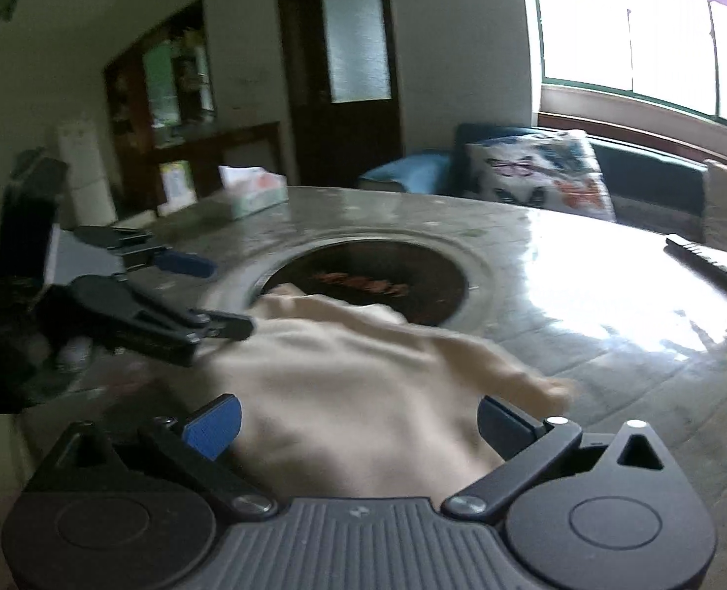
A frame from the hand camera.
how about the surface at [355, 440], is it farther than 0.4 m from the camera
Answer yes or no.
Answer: No
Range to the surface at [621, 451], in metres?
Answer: 0.064 m, roughly.
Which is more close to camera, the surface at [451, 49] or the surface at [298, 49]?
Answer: I'd say the surface at [451, 49].
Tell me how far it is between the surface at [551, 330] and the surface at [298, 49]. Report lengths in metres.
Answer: 2.559 m
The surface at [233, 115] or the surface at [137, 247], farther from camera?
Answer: It's the surface at [233, 115].
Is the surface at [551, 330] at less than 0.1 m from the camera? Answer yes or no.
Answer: No
